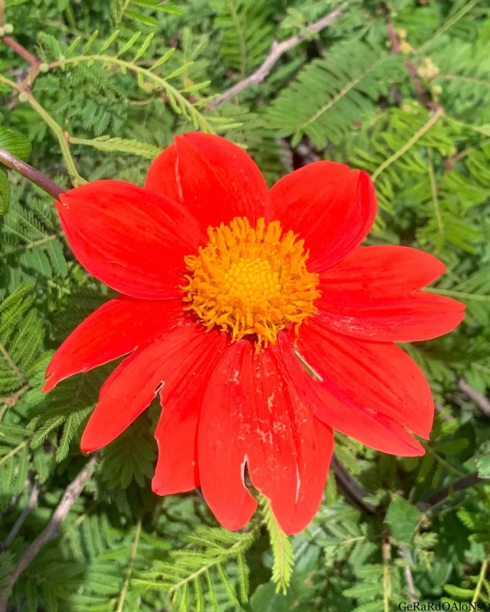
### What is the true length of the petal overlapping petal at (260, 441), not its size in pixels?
Roughly 0.033 m.

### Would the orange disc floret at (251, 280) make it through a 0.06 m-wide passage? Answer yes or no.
Yes.

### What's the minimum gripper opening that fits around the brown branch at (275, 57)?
Roughly 0.004 m.

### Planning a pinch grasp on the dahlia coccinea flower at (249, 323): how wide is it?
Roughly 0.076 m.

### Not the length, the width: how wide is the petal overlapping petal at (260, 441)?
Roughly 0.023 m.

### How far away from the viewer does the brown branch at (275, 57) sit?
Roughly 0.199 m.

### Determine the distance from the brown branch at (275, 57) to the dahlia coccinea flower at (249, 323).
Roughly 0.084 m.

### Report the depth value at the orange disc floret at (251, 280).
Roughly 0.147 m.

